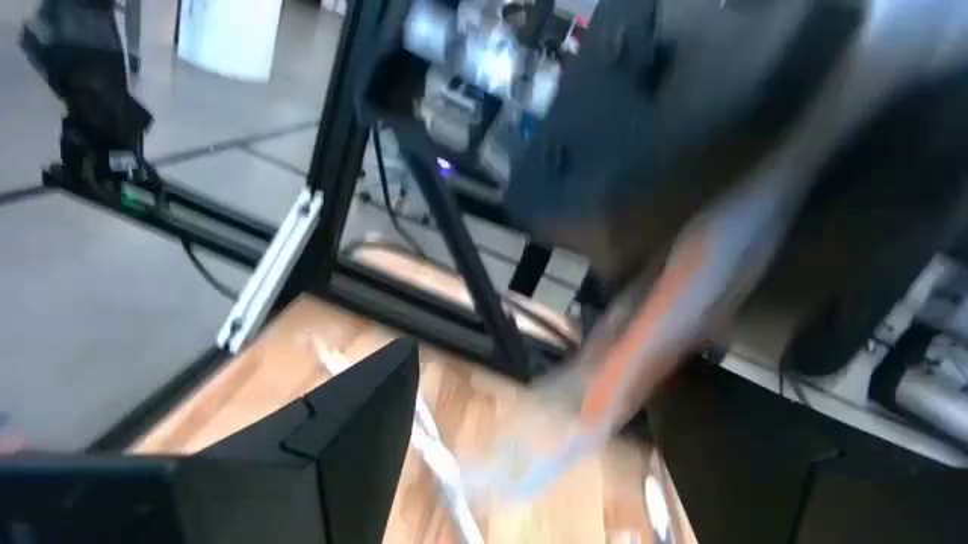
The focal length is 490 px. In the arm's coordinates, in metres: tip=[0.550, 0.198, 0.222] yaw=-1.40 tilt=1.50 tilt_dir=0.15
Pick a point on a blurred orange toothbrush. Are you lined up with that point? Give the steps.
Blurred orange toothbrush: at (643, 340)
Going straight down, the gripper lands at: (531, 356)
Gap right in the image ≈ 0.007 m
Gap up in the image ≈ -0.026 m (measured parallel to the ground, though from here the point appears above the landing spot)
Image right, in the arm's axes = (cos(yaw), sin(yaw)) = (cos(-1.40), sin(-1.40)) = (0.170, -0.985)
Image up, in the arm's axes = (-sin(yaw), cos(yaw)) = (0.985, 0.170)
Move = gap right · image right + gap up · image up = 0.007 · (0.170, -0.985) + (-0.026) · (0.985, 0.170) = (-0.024, -0.011) m
Goal = tip + move = (0.550, 0.198) + (-0.024, -0.011) = (0.526, 0.187) m
Length of the move = √((-0.024)² + (-0.011)²) = 0.026 m
Lined up (within 0.02 m)? 0.026 ≥ 0.02, so no
